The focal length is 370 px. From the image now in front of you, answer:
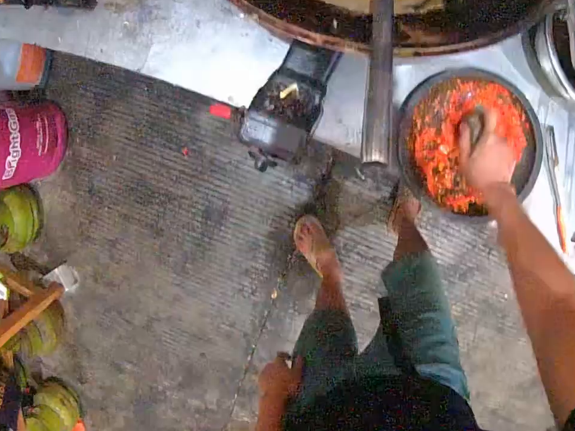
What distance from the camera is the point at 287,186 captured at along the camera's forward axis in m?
1.18

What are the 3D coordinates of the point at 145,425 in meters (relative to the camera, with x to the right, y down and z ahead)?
(-0.699, 0.896, 1.381)

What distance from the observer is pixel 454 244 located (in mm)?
1196

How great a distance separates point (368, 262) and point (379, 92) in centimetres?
95.8

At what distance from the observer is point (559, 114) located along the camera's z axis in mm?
537

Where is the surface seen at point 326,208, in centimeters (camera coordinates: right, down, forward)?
(12.6, -2.1, 118.8)

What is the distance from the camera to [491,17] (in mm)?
368

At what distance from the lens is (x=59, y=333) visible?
4.143ft

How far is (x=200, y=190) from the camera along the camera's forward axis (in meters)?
1.21

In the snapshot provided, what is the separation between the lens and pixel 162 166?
4.006 feet

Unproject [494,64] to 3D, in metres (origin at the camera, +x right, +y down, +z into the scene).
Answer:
(0.333, -0.276, 0.520)

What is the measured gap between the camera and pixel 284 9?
0.37 metres

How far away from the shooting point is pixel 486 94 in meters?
0.51
